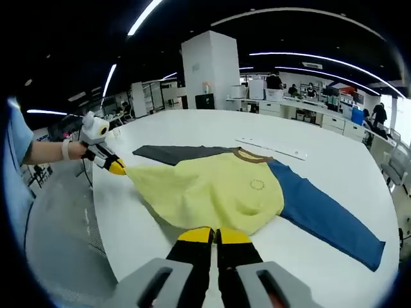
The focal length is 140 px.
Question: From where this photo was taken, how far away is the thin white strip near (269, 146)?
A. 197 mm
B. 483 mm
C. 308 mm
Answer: B

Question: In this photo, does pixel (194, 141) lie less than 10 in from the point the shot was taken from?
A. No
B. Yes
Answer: A

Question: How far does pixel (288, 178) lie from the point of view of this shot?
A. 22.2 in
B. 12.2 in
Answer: B

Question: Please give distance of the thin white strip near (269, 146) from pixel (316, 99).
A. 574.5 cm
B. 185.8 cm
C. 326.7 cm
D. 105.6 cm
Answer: A

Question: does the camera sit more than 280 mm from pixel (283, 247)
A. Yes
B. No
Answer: B

